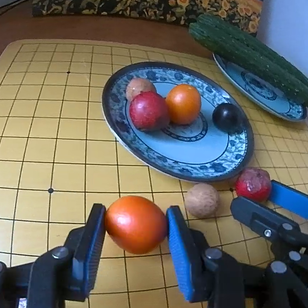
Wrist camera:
The real width of the orange fruit @ 135,224 is roughly 3.2cm.
From where the picture was taken, the orange fruit @ 135,224 is about 10.4cm away.
